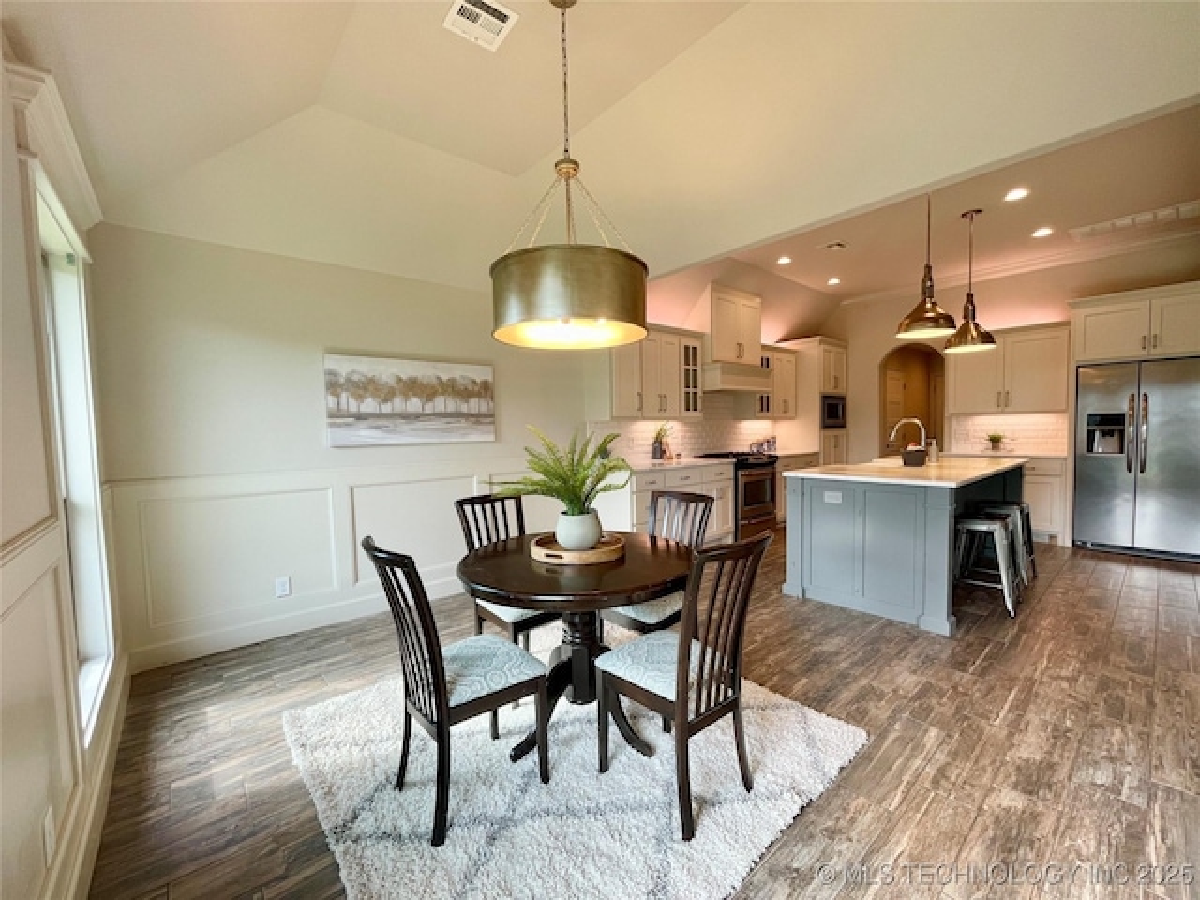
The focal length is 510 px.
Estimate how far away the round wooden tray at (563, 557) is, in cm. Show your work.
Endpoints: (529, 550), (624, 549)
Physical size ~ 38.7 cm
Size in pixels = sqrt((624 - 529)**2 + (550 - 549)**2) = 95 px
Depth = focal length * physical size / size in pixels = 510 * 38.7 / 95 = 207.8 cm
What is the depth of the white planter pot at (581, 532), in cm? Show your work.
Endpoints: (554, 532), (602, 532)
Physical size ~ 19.6 cm
Size in pixels = 602 - 554 = 48 px
Depth = focal length * physical size / size in pixels = 510 * 19.6 / 48 = 208.2 cm
